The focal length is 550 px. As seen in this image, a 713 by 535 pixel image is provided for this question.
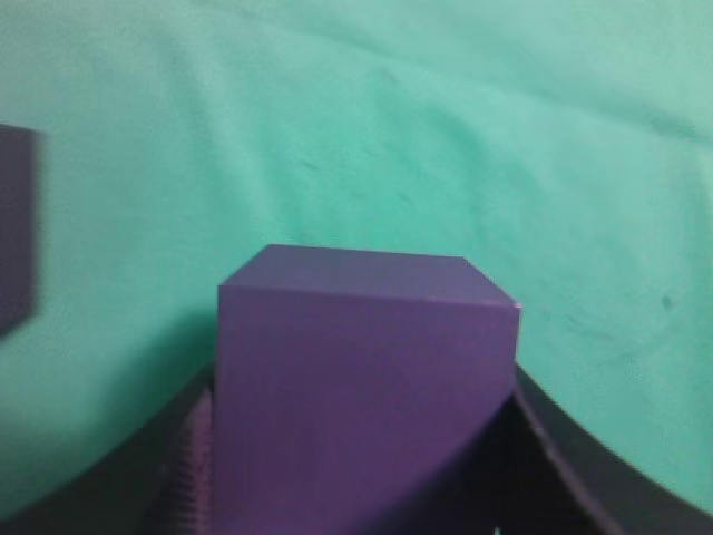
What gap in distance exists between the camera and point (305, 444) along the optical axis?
4.19 inches

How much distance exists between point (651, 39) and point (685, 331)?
12.2 cm

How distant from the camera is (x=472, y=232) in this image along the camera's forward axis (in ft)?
0.77

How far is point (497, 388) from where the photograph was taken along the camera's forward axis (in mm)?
103

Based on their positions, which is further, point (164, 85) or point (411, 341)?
point (164, 85)

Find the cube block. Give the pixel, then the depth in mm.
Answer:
(362, 390), 105 mm

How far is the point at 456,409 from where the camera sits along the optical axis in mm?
105

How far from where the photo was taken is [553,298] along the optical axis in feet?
0.78

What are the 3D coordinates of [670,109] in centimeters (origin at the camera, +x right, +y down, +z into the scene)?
(12.6, -5.6, 22.3)

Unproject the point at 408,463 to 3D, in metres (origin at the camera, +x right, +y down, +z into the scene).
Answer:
(0.010, 0.042, 0.108)

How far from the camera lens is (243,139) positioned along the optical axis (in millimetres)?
234

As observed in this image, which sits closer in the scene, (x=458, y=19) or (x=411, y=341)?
(x=411, y=341)

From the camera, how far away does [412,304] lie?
10.4cm

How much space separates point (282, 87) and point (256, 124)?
0.02 m

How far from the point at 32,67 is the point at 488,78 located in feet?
0.63

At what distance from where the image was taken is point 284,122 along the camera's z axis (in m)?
0.23

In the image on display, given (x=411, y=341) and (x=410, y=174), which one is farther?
(x=410, y=174)

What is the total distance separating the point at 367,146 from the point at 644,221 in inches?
4.73
